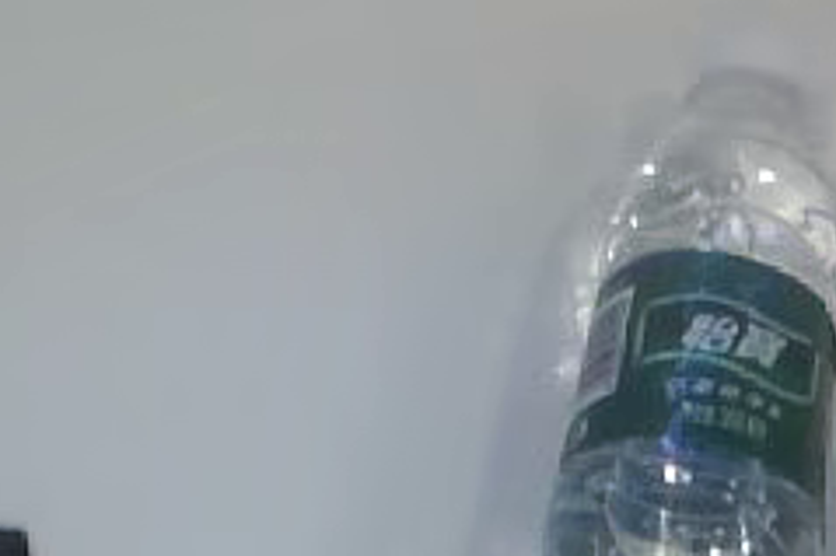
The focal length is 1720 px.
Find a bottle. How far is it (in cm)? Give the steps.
Position in the image: (690, 487)
Opposite edges: (581, 362), (830, 398)
Apparent size = √((830 - 581)² + (398 - 362)²) = 252 px
True size ≈ 5.7 cm
Depth = focal length × true size / apparent size = 1720 × 5.7 / 252 = 38.9 cm
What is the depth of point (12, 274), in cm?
48.1
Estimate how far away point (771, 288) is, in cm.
40.1
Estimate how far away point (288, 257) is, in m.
0.481
